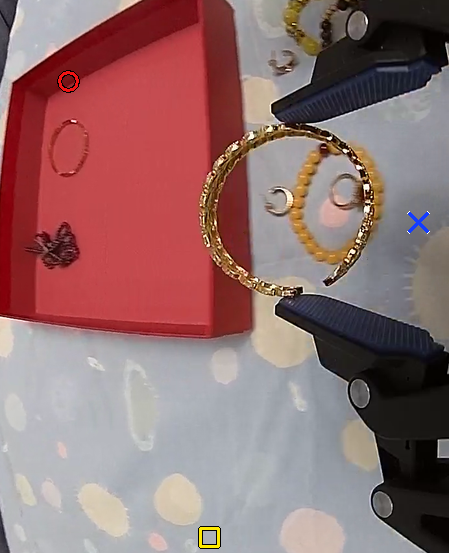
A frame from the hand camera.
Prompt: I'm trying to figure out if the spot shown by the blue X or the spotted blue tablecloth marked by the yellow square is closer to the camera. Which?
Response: The spot shown by the blue X

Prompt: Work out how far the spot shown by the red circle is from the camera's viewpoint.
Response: About 34.5 cm

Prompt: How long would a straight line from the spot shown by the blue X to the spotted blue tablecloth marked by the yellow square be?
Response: About 26.0 cm

